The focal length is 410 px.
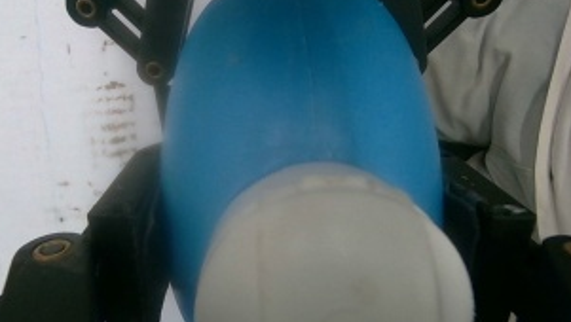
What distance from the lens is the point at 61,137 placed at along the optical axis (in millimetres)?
330

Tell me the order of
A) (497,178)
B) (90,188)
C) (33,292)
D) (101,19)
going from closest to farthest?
1. (33,292)
2. (101,19)
3. (90,188)
4. (497,178)

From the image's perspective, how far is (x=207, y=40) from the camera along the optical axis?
0.075 meters

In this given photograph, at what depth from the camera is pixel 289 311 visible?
49 millimetres

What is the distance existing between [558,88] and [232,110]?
17.14 inches

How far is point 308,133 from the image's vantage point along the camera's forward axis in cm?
6.5

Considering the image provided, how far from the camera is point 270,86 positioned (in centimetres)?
6.7

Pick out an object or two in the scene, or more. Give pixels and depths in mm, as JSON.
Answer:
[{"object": "bottle", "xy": [300, 120], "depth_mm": 65}]

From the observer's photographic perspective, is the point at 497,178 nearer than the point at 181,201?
No

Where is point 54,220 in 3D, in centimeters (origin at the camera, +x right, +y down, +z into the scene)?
(-20.0, 5.2, 33.9)

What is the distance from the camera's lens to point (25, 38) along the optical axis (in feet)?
1.041

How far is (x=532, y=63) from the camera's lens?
42.8 centimetres

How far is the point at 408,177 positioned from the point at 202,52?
0.140 ft

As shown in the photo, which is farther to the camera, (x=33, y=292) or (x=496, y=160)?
(x=496, y=160)

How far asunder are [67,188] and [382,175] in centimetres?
33.6

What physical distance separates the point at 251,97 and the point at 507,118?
1.512 feet

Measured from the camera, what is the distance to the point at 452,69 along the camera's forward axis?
46.5cm

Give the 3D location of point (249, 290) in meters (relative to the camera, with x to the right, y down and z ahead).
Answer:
(-0.005, 0.016, 0.051)
